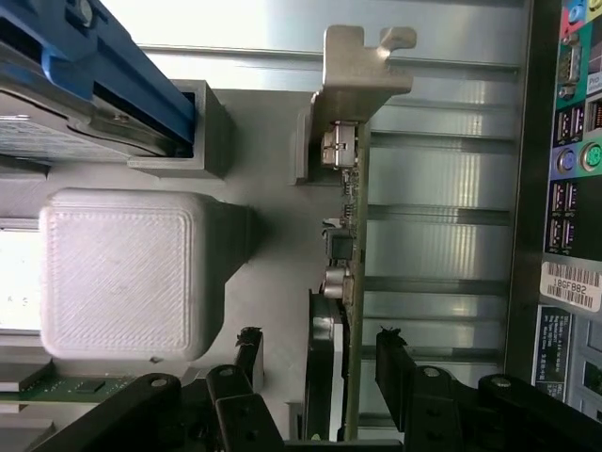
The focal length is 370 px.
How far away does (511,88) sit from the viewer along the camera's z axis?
0.655 feet

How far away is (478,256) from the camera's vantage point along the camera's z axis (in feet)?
0.672

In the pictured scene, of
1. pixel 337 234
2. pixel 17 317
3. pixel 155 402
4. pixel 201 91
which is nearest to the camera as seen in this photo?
pixel 155 402

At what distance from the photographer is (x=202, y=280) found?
62mm

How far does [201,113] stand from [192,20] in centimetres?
7.8

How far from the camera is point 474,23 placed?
0.648 ft

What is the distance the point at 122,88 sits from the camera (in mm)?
94

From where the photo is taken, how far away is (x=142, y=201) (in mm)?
60

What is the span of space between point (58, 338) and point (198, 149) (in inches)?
4.29

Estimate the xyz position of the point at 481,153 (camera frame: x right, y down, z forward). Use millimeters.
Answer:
(99, -43, 202)

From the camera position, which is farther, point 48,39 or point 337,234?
point 337,234

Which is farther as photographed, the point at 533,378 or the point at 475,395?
the point at 533,378

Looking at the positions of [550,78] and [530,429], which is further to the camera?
[550,78]

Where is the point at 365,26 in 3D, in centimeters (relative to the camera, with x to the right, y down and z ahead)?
(3.5, -11.0, 19.8)

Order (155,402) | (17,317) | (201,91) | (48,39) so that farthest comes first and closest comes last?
(17,317)
(201,91)
(155,402)
(48,39)

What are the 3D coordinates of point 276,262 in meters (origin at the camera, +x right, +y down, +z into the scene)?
(-0.013, 0.017, 0.199)

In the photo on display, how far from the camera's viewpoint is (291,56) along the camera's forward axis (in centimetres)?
19.9

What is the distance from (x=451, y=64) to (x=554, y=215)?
0.314 feet

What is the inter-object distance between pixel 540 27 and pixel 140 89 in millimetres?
197

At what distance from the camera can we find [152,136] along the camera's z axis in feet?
0.430

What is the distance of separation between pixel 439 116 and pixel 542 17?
0.067 meters

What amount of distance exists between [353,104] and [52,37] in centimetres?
6.4

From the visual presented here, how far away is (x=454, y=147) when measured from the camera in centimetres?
20.2
